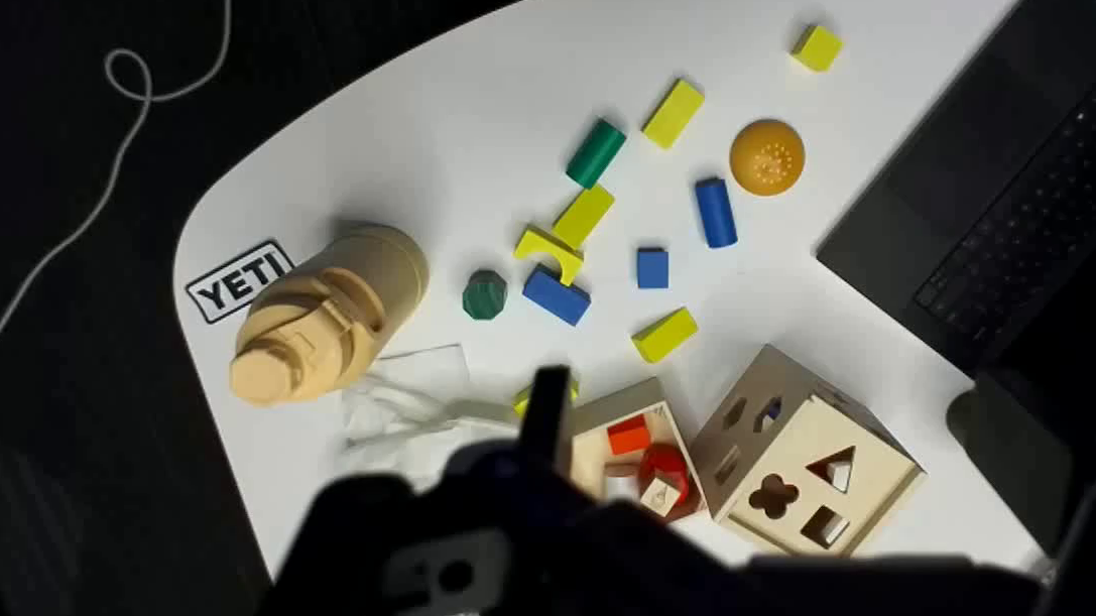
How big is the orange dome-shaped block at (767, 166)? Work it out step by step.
Physical span ~ 7.0 cm
Edges: (767, 119), (767, 195)
Apparent span = 195 - 119 = 76 px
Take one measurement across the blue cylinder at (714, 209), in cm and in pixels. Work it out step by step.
Physical span ~ 6.6 cm
Edges: (708, 178), (723, 246)
Apparent span = sqrt((723 - 708)**2 + (246 - 178)**2) = 70 px
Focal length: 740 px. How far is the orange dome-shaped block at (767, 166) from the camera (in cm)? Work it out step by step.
Distance from the camera = focal length * physical span / apparent span = 740 * 7.0 / 76 = 68.2 cm
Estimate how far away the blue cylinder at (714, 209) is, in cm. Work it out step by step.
Distance from the camera = focal length * physical span / apparent span = 740 * 6.6 / 70 = 69.8 cm
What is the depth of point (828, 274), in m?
0.75
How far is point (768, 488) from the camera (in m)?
0.67
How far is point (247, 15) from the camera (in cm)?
137.6
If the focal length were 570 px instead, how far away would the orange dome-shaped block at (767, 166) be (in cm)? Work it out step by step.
Distance from the camera = focal length * physical span / apparent span = 570 * 7.0 / 76 = 52.5 cm
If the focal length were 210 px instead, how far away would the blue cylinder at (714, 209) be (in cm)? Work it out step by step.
Distance from the camera = focal length * physical span / apparent span = 210 * 6.6 / 70 = 19.8 cm
